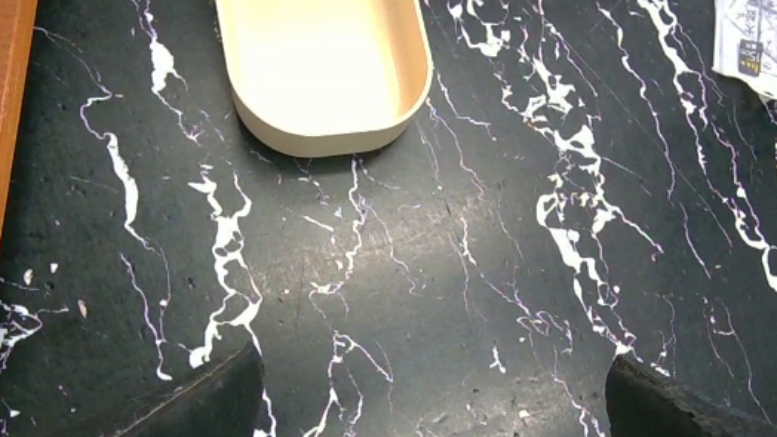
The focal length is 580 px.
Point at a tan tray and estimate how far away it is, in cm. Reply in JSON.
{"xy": [328, 61], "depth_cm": 32.9}
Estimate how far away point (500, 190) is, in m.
0.351
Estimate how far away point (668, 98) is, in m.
0.391
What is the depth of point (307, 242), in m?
0.317
